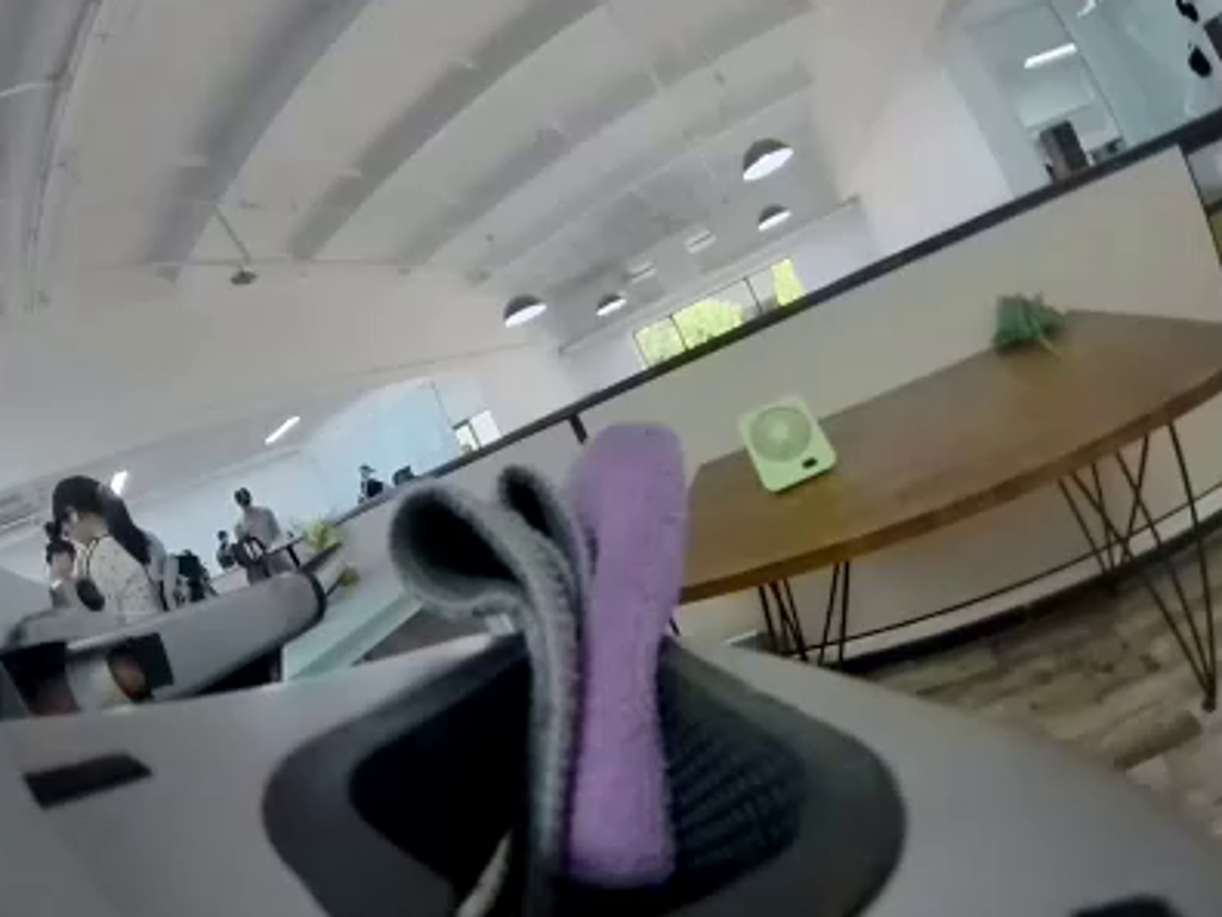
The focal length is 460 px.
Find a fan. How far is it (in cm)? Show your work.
Pixel: (785, 436)
Edges: (750, 458), (818, 427)
Size in pixels = √((818 - 750)² + (458 - 427)²) = 75 px
True size ≈ 13.4 cm
Distance from the camera = focal length · true size / size in pixels = 460 · 13.4 / 75 = 82.2 cm
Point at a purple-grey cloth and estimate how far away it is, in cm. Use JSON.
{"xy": [618, 662], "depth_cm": 8.8}
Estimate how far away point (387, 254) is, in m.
5.123
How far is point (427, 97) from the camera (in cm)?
331.2
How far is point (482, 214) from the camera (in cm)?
502.5
